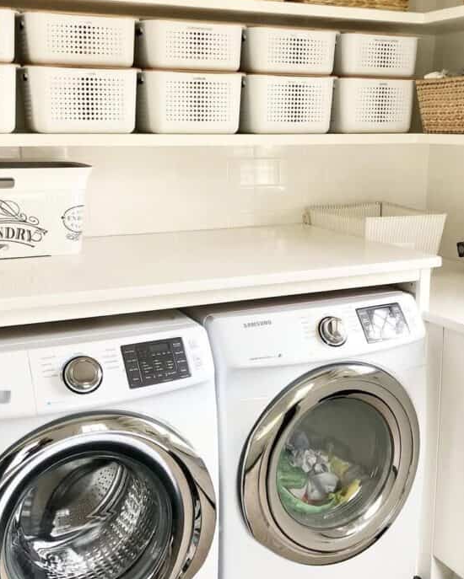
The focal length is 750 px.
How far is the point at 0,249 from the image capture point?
6.85ft

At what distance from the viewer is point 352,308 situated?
6.83 feet

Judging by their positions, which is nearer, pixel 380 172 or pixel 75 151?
pixel 75 151

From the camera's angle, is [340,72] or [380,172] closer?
[340,72]

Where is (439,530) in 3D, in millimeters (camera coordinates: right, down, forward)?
(622, 721, 2259)

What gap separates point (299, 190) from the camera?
2812 mm

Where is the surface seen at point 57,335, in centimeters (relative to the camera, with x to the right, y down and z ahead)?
(-41, 11, 182)

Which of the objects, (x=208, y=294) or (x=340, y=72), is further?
(x=340, y=72)

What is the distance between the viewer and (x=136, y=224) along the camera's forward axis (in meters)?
2.57

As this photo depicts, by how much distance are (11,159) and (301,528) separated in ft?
4.61

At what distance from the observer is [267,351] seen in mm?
1933

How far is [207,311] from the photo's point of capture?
6.66 ft

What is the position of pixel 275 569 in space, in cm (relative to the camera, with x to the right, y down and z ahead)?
(12, 75, 207)

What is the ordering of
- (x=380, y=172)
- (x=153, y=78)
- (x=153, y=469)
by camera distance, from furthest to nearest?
(x=380, y=172) > (x=153, y=78) > (x=153, y=469)

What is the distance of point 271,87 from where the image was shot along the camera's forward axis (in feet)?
7.61

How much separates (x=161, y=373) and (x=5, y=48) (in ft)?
3.11

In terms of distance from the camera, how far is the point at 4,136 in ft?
6.57

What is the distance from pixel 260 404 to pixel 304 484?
380 mm

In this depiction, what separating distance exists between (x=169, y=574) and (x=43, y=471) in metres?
0.43

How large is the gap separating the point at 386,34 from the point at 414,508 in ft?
5.22

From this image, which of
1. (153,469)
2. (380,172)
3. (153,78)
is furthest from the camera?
(380,172)

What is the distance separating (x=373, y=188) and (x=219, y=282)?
1247 millimetres

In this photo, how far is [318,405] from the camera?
2078 millimetres
